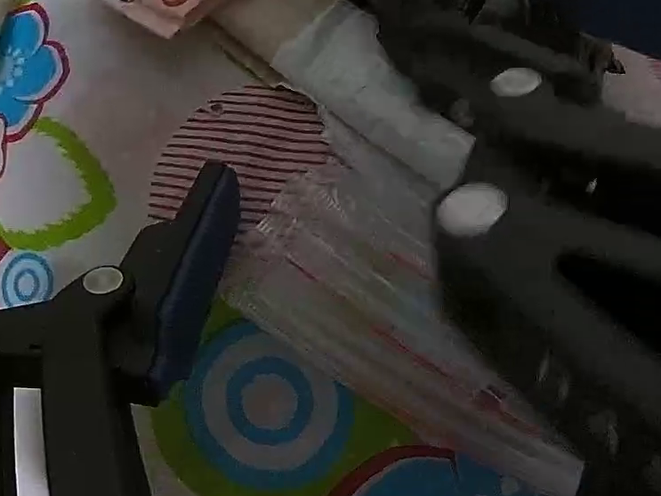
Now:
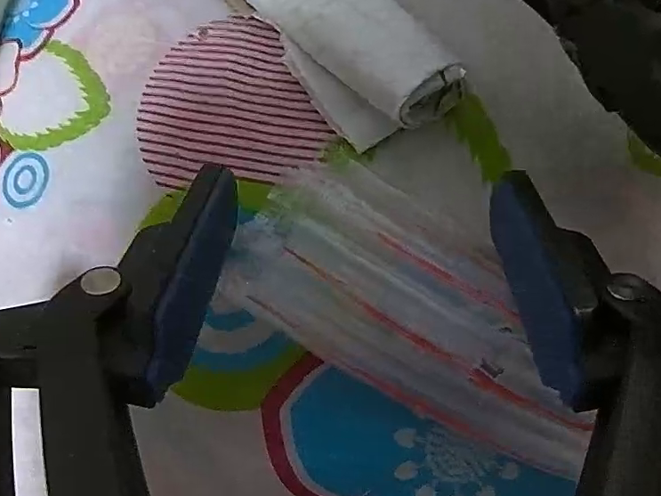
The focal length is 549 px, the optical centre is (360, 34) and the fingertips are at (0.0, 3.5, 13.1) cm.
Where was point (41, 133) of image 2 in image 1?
[39, 229]
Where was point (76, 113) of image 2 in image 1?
[77, 206]
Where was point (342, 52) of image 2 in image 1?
[398, 129]
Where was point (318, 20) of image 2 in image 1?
[365, 92]
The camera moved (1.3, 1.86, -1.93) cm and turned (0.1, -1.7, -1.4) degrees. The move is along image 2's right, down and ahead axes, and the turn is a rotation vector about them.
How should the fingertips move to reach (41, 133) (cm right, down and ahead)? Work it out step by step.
In image 1: (39, 229)
Lens distortion: too large to triangulate
Depth by eye: about 13.2 cm
Right of the camera: about -8.9 cm
Down from the camera: about 2.7 cm
From the fingertips = (right, down, depth) - fingertips = (-8.9, 2.7, 13.2) - (0.0, 3.5, 13.1) = (-8.9, -0.8, 0.1) cm
Between the fingers? no
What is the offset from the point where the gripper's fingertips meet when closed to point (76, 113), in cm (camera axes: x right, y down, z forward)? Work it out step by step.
In image 1: (77, 206)
Lens distortion: too large to triangulate
Depth by eye: about 13.7 cm
Right of the camera: about -7.9 cm
Down from the camera: about 2.2 cm
From the fingertips = (right, down, depth) - fingertips = (-7.9, 2.2, 13.7) - (0.0, 3.5, 13.1) = (-7.9, -1.3, 0.6) cm
Between the fingers? no
